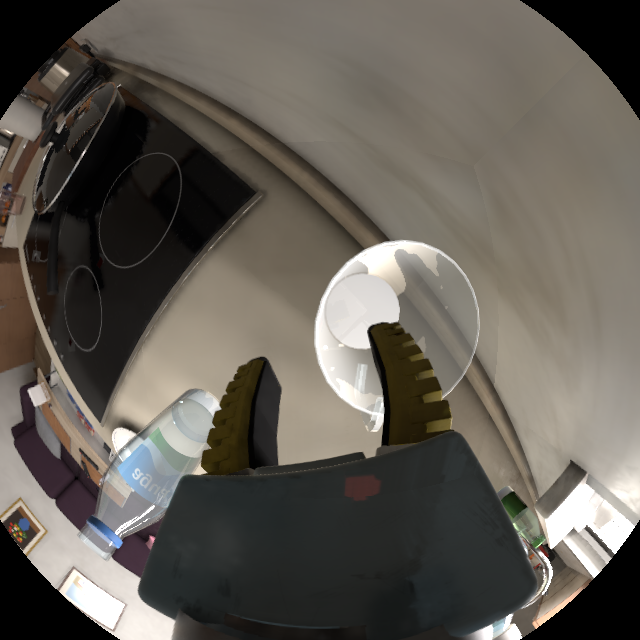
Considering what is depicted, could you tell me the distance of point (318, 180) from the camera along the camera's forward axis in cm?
19.1

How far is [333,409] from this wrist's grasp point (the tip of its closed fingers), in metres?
0.16

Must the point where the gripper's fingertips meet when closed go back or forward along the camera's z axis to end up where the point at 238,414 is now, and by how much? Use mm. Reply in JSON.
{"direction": "back", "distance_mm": 49}

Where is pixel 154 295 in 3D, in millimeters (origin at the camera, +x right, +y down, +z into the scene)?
(-215, -32, 240)

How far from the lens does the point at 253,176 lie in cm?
22.9

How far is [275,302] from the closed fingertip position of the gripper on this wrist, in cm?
13.3

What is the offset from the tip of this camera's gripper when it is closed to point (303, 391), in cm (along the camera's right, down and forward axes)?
(-2.1, 5.9, 12.9)

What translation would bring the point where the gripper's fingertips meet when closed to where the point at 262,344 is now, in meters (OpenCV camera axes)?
(-0.068, 0.001, 0.120)

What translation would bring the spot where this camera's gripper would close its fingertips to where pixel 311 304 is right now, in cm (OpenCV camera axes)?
(-1.1, -4.5, 11.4)

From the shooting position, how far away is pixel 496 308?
0.12 meters

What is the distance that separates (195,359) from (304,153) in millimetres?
267

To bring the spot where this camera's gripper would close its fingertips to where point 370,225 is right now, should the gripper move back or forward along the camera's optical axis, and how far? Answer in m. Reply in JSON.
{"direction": "forward", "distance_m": 0.060}

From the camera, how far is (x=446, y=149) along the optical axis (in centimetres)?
6.7

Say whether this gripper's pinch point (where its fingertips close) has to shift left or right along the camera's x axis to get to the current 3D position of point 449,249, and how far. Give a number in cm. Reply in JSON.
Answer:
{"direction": "right", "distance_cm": 8.5}

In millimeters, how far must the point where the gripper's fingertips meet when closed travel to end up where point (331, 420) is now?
170

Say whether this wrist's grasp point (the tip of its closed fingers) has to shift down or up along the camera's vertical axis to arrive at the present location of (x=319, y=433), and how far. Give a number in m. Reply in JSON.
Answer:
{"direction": "down", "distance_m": 0.123}

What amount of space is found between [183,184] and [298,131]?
178 mm

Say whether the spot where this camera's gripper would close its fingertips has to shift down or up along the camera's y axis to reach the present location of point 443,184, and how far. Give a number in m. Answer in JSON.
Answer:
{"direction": "up", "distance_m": 0.095}

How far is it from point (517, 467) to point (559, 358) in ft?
1.70

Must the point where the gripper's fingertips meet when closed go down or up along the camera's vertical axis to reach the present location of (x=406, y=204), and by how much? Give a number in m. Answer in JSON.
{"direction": "up", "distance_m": 0.104}
